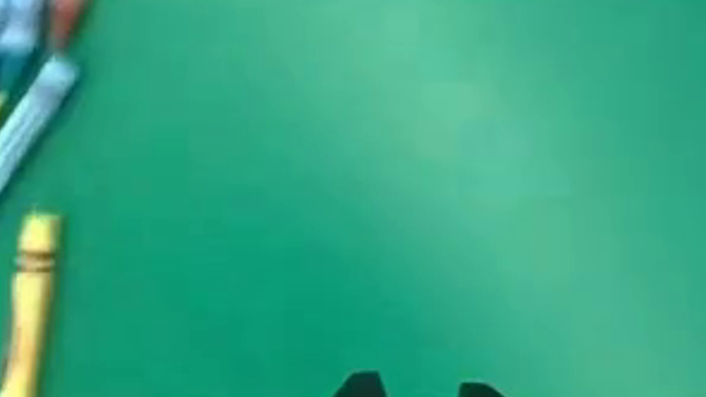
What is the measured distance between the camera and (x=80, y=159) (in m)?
0.212

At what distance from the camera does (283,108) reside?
0.212m

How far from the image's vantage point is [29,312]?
8.01 inches

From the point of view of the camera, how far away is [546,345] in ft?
0.666

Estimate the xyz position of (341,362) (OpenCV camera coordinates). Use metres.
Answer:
(-0.003, 0.044, 0.204)

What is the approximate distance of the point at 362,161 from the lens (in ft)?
0.688

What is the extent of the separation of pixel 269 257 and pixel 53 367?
0.066 meters

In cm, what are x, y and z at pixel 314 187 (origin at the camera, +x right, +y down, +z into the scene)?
(-1.0, -0.2, 20.9)

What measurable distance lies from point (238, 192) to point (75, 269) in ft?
0.160

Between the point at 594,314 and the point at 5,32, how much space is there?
0.565 ft

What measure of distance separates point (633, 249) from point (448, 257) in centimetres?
4.9

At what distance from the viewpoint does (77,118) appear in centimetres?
21.3

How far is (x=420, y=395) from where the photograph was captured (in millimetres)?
202

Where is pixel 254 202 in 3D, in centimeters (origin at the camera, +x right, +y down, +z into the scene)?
(-2.6, 0.1, 20.9)

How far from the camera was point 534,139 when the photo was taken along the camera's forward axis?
0.209 meters

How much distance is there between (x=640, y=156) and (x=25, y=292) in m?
0.167

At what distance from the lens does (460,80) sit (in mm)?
211
